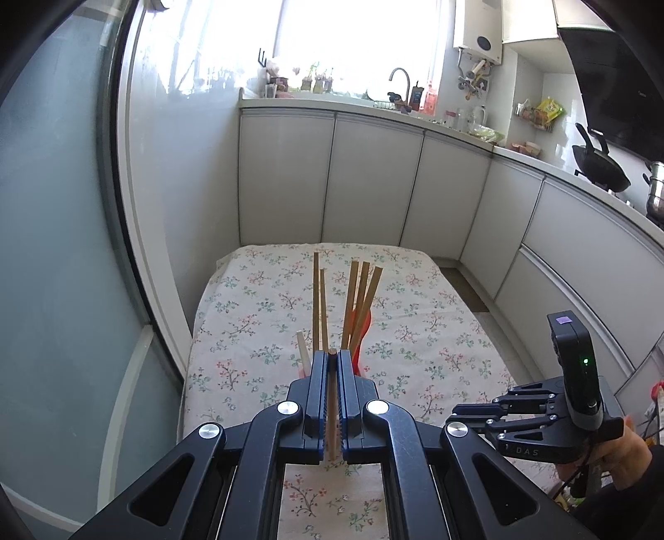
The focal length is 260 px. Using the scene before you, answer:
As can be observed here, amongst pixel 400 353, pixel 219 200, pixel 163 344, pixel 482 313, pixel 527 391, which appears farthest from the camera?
pixel 482 313

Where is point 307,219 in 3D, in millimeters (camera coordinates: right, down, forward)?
(-121, -338, 1169)

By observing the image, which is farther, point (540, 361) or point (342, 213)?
point (342, 213)

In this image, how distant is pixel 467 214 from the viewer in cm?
120.3

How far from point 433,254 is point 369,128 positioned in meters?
0.760

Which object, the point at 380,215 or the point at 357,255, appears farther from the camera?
the point at 380,215

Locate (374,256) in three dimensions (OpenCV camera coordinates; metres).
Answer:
(0.118, -0.102, 0.732)

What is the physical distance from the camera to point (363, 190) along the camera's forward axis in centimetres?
109.9

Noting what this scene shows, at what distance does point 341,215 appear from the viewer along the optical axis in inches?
46.05

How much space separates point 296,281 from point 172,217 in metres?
0.346

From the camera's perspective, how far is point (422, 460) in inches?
2.02

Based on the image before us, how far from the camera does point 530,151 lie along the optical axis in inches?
41.96

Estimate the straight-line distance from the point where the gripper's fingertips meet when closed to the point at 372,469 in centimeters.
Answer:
26.0

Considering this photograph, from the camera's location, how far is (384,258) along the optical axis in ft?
2.398

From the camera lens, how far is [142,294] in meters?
0.236

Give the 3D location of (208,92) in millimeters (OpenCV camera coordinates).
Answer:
(-362, -576, 503)

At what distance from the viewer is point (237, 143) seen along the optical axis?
907mm

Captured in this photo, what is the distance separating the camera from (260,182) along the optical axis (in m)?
1.039

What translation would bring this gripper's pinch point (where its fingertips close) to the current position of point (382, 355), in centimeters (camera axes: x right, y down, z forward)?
(9.0, 8.1, 32.1)

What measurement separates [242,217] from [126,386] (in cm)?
106.1

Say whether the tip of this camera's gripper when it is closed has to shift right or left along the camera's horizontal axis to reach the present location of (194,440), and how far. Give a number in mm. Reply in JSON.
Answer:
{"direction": "left", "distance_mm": 38}

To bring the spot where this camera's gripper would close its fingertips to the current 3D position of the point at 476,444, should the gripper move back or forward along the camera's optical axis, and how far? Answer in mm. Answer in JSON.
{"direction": "back", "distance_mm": 78}

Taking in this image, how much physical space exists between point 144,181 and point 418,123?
1.101 metres

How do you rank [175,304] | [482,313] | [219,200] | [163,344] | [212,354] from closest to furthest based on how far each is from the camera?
[163,344]
[175,304]
[212,354]
[219,200]
[482,313]

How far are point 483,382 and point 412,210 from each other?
0.963m

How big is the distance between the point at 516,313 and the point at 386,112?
103.7 cm

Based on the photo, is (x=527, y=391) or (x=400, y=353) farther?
(x=400, y=353)
